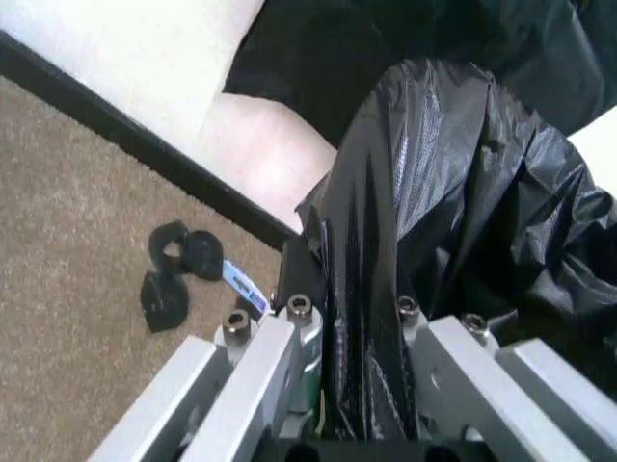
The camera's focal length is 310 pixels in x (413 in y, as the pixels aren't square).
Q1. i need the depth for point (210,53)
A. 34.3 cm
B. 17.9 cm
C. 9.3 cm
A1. A

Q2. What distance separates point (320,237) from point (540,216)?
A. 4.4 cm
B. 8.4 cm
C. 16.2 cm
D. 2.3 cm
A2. C

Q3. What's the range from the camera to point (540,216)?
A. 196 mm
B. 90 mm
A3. A

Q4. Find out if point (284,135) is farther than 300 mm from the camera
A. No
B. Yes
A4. B

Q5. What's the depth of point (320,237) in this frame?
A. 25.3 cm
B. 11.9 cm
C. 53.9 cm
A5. B

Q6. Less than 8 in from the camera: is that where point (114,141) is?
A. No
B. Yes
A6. A

